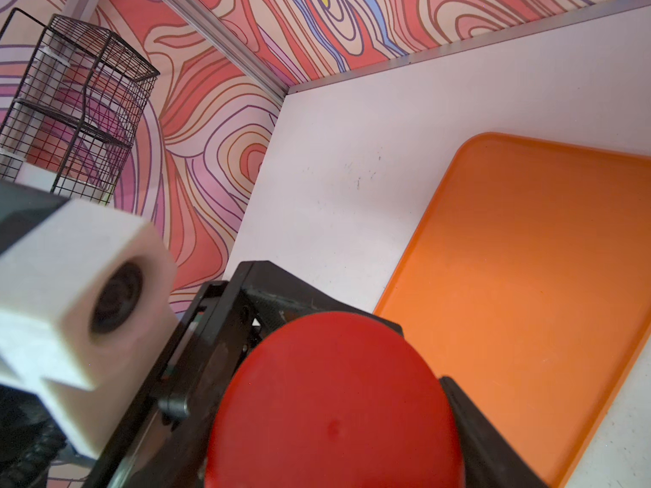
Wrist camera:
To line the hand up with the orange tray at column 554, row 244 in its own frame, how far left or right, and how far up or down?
Right 221 mm, down 54 mm
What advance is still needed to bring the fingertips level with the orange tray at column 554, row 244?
197 mm
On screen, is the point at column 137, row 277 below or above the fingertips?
Above
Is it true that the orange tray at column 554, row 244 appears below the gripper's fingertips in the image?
No
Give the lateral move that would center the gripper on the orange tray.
Right 221 mm
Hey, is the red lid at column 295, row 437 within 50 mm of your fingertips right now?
Yes
